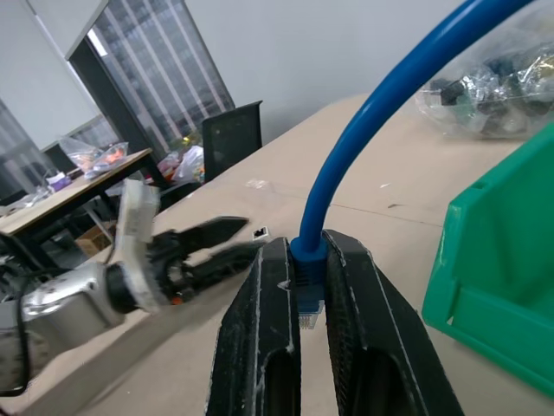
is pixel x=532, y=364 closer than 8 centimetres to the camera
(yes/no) no
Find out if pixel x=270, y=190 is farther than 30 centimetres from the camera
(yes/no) yes
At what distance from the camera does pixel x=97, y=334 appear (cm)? 29.8
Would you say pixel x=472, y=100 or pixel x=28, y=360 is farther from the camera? pixel x=472, y=100
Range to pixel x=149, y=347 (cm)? 30.3
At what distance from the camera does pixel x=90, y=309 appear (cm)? 28.7
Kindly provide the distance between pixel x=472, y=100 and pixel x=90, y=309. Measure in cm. 42.1
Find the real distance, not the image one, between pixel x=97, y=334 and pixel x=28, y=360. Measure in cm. 5.0
